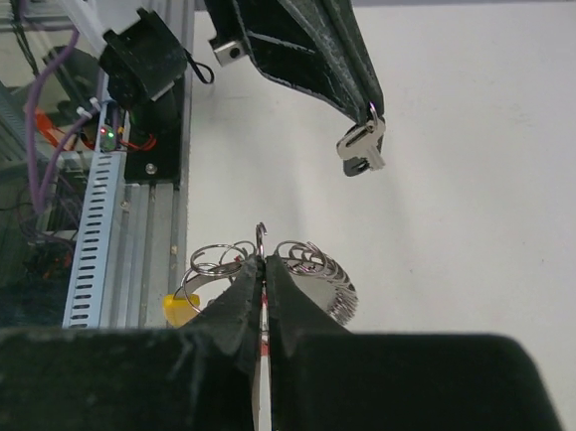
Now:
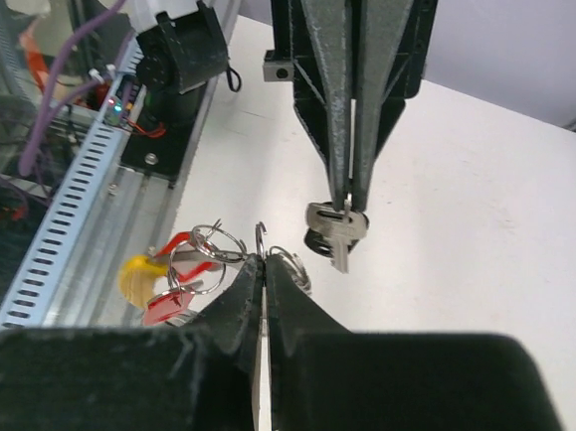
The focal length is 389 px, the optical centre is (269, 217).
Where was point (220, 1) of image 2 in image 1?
[175, 5]
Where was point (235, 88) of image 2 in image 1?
[208, 80]
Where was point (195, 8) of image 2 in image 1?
[138, 17]
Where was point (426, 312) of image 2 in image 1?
[456, 229]
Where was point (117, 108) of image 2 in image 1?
[110, 135]
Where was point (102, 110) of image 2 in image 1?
[98, 141]
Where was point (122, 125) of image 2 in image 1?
[118, 148]
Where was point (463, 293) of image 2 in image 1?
[491, 200]
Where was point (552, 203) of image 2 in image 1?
[570, 81]
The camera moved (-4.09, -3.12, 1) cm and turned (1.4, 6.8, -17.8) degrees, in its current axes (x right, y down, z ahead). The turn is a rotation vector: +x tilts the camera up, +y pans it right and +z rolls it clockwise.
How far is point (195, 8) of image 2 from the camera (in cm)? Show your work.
In image 1: (138, 17)
Lens distortion: small
Without the rotation = (138, 17) rotated by (-1.4, -6.8, 17.8) degrees = (156, -17)
Shift in x = 156 - 195 = -39 px
Pixels from centre = 156 - 269 = -113 px
Depth = (focal length * move right - pixels from centre * move ahead) / shift = (389 * (-4.09) - (-113) * 1) / (-39) = (-1591.01 - (-113)) / (-39) = -1478.01 / (-39) = 37.9 cm
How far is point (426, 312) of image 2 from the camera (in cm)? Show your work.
In image 1: (456, 229)
Lens distortion: small
Without the rotation = (456, 229) rotated by (-1.4, -6.8, 17.8) degrees = (390, 285)
Shift in x = 390 - 426 = -36 px
Pixels from centre = 390 - 269 = 121 px
Depth = (focal length * move right - pixels from centre * move ahead) / shift = (389 * (-4.09) - 121 * 1) / (-36) = (-1591.01 - 121) / (-36) = -1712.01 / (-36) = 47.6 cm
